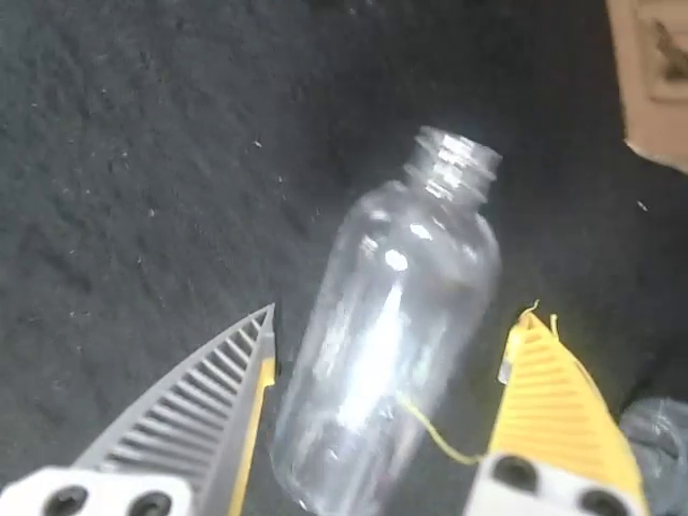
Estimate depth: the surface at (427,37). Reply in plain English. It's roughly 13.3 centimeters from the lens.
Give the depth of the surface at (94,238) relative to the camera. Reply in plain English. Close to 15.9 centimeters.
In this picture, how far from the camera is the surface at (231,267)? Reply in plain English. Close to 15.8 centimeters.
